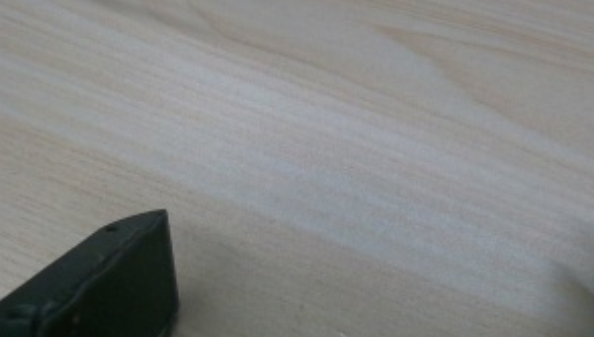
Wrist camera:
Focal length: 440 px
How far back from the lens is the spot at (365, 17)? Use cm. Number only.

14.0

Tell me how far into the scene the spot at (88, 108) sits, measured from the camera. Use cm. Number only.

13.2

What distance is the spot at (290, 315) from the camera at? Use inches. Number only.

3.8

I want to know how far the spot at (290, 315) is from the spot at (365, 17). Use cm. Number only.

9.4

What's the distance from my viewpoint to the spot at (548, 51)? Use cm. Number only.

12.6

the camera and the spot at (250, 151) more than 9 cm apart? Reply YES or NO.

YES.

